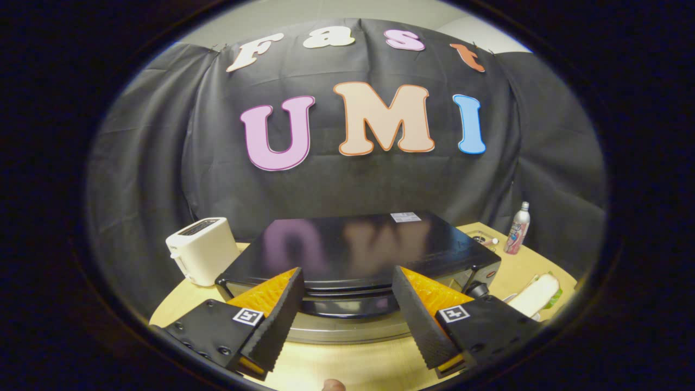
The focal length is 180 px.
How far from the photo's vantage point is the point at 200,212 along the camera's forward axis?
59.9cm

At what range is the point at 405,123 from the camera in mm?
559

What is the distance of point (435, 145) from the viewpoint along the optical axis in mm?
601

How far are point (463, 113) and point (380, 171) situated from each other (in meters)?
0.499

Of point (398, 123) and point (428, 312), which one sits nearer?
point (428, 312)

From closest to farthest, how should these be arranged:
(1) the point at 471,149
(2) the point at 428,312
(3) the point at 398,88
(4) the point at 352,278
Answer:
(2) the point at 428,312, (4) the point at 352,278, (3) the point at 398,88, (1) the point at 471,149

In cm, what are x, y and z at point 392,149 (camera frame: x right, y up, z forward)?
(14.4, 21.4, 59.1)

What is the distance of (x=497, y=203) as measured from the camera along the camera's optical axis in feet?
2.352

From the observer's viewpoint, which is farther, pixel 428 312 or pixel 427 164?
pixel 427 164

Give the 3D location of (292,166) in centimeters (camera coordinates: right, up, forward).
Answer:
(-20.1, 14.3, 58.0)

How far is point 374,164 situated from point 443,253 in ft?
1.559

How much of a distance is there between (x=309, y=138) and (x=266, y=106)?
0.233 metres

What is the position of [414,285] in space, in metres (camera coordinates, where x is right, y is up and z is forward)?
(0.045, -0.068, 0.109)

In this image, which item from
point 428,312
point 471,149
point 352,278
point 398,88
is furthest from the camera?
point 471,149

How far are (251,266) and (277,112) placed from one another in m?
0.592

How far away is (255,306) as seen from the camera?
76 millimetres

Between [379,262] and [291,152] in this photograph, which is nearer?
[379,262]

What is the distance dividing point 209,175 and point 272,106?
409mm

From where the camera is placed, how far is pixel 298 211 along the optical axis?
2.069ft

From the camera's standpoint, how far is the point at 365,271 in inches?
6.49

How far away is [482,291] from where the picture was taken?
0.478ft

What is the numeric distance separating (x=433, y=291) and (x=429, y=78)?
0.817 metres

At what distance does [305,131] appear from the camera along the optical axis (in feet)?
1.785
